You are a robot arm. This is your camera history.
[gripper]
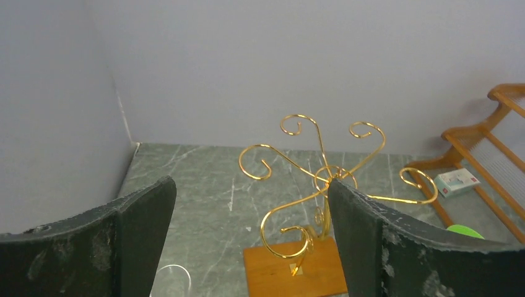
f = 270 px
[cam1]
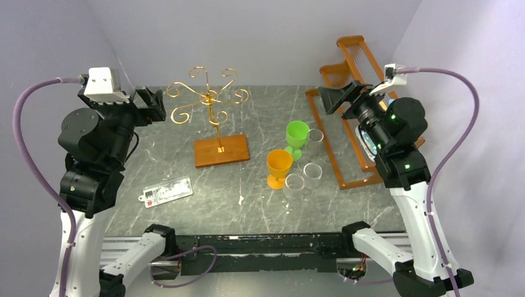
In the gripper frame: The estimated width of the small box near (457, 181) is 2.6 inches.
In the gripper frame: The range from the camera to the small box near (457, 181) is 29.1 inches.
